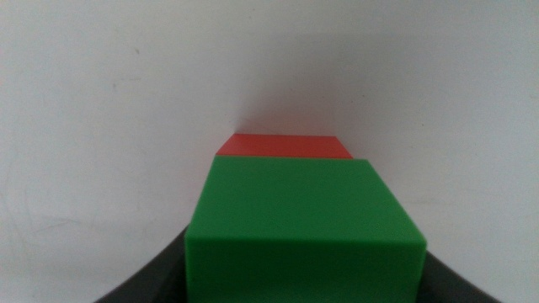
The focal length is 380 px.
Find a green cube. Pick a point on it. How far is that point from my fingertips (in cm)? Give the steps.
Where the fingertips would meet: at (290, 252), depth ≈ 11.9 cm
Green cube: at (303, 220), depth ≈ 9.9 cm
Forward = object depth − fingertip depth = 9.9 − 11.9 = -2.0 cm
Right of the fingertips ≈ 0.2 cm
Down from the fingertips ≈ -1.3 cm
Total distance = √(forward² + right² + down²) = √((-2.0)² + 0.2² + (-1.3)²) = 2.4 cm
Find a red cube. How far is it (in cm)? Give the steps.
Position in the image: (285, 146)
Edge pixels: (224, 144), (345, 147)
Apparent span = √((345 − 224)² + (147 − 144)²) = 121 px
Physical span ≈ 5.1 cm
Distance from the camera = focal length × physical span ÷ apparent span = 380 × 5.1 ÷ 121 = 16.0 cm
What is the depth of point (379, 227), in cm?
9.7
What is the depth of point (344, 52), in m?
0.16
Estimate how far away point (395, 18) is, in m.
0.16
